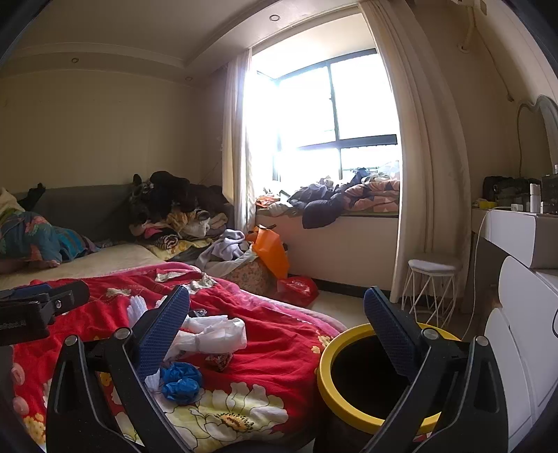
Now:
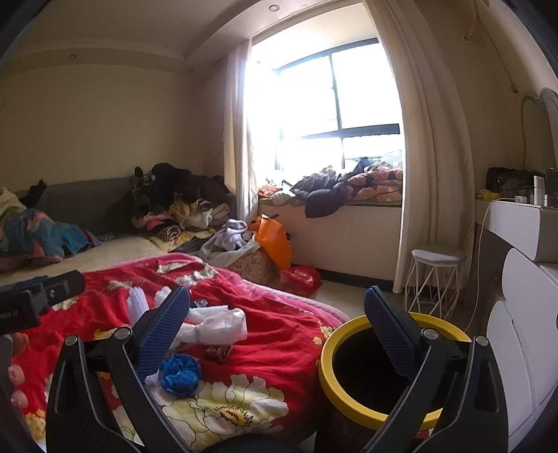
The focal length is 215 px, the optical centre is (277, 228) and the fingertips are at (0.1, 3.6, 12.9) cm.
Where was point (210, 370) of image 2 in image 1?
[210, 378]
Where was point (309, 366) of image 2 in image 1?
[308, 374]
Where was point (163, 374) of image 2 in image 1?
[164, 381]
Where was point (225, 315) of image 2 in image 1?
[225, 324]
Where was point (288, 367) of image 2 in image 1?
[288, 375]
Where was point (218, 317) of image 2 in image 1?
[218, 327]
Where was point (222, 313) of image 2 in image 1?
[222, 323]
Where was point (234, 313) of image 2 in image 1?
[234, 323]
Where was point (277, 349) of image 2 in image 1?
[276, 358]
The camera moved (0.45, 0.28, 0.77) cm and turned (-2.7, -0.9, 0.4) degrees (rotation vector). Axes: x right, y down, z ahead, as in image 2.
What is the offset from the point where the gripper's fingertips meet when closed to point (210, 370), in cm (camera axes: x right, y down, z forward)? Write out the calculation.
Same point in image 1: (210, 378)
Lens distortion: too large to triangulate
Estimated depth ≈ 25.3 cm
Right of the camera ≈ -9.8 cm
Down from the camera ≈ 20.8 cm
From the fingertips = (right, down, depth) - fingertips = (-9.8, 20.8, 25.3) - (0.1, 3.6, 12.9) = (-9.9, 17.2, 12.4) cm
Would the fingertips close on that exact spot? no
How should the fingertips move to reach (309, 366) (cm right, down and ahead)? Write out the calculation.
Same point in image 1: (308, 374)
Lens distortion: too large to triangulate
Estimated depth ≈ 26.8 cm
Right of the camera ≈ 4.7 cm
Down from the camera ≈ 20.5 cm
From the fingertips = (right, down, depth) - fingertips = (4.7, 20.5, 26.8) - (0.1, 3.6, 12.9) = (4.6, 16.9, 13.9) cm
Would the fingertips close on that exact spot? no
